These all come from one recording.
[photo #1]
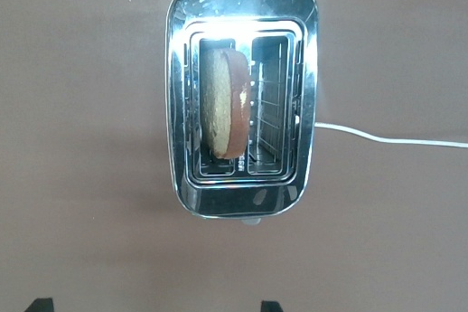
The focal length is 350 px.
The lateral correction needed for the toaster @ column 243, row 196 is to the right.
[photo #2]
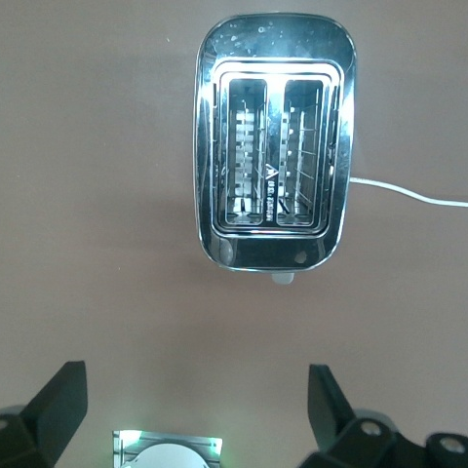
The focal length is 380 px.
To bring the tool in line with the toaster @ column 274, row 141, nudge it right.
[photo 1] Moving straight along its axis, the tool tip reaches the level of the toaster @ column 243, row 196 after 22.3 cm.
